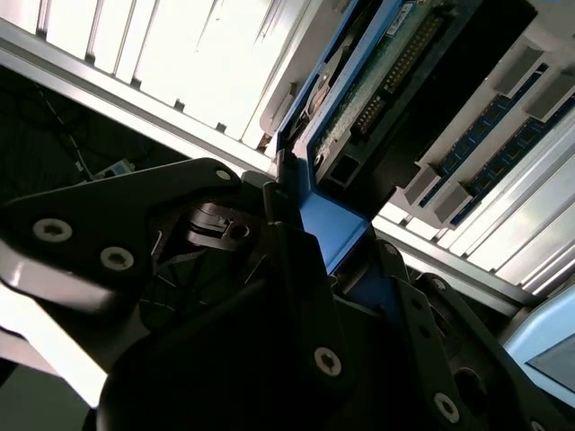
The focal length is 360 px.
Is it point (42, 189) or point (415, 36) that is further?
point (42, 189)

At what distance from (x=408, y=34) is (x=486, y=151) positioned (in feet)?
0.794

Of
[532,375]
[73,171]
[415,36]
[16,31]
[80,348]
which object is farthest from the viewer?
[73,171]

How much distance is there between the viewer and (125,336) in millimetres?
66

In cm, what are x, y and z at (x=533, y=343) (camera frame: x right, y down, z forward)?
(27.0, 14.2, 38.5)

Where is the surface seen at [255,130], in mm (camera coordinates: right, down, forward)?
(-27, -74, 316)

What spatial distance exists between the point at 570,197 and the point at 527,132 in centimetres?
10.1

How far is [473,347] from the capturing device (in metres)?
0.100

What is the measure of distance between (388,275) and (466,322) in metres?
0.027

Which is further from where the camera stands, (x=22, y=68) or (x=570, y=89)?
(x=22, y=68)

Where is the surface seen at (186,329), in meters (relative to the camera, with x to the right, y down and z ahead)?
(-0.019, 0.022, 0.067)

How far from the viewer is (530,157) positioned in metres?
0.317

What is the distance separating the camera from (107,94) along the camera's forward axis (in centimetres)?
30.7

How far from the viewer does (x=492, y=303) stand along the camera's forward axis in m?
0.403

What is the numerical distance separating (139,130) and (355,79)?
23.8 centimetres

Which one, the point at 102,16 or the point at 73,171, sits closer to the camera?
the point at 102,16

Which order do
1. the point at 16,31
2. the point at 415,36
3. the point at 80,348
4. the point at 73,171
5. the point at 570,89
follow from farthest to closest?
the point at 73,171 → the point at 16,31 → the point at 570,89 → the point at 415,36 → the point at 80,348

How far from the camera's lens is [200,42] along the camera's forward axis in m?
0.282

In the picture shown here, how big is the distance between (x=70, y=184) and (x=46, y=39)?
1.146 m

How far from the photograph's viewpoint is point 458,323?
10.7cm

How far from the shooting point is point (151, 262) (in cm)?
7.1

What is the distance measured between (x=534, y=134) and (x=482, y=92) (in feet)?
0.172

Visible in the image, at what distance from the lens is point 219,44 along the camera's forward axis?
0.925ft
